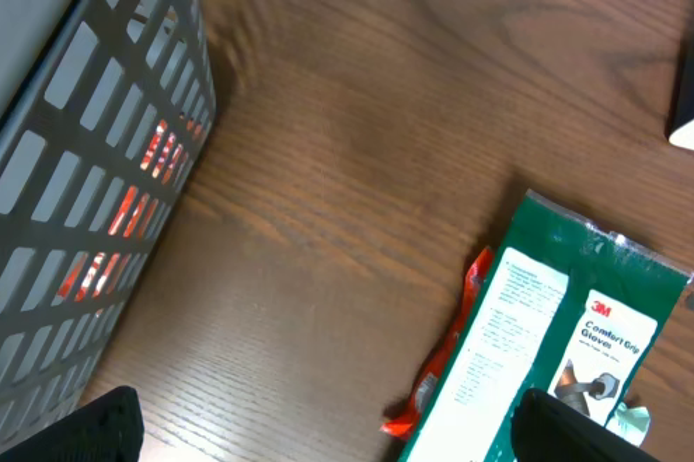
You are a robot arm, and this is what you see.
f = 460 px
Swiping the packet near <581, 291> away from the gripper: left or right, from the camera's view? right
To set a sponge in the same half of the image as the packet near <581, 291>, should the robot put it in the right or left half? right
